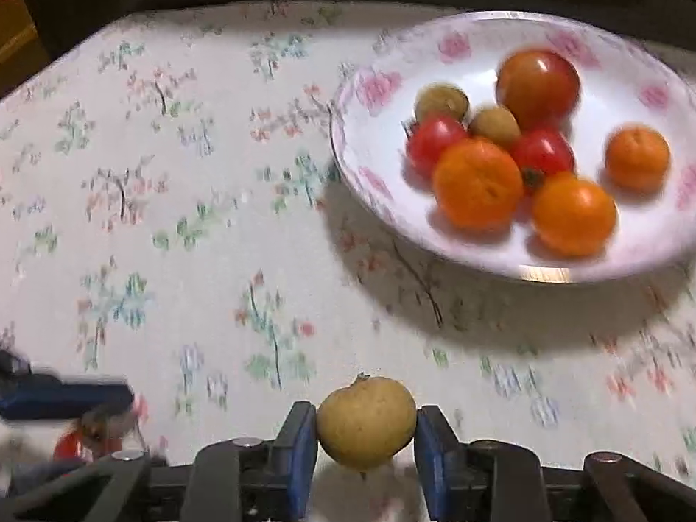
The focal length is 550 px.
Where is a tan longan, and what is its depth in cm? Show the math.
Pixel: (367, 424)
Edges: (330, 457), (403, 385)
Size in pixels = sqrt((403 - 330)^2 + (457 - 385)^2) = 103 px
Actual size ≈ 2.6 cm
Depth = focal length * actual size / size in pixels = 550 * 2.6 / 103 = 13.9 cm
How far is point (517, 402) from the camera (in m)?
0.18
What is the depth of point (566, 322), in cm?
20.0
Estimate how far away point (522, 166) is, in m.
0.21
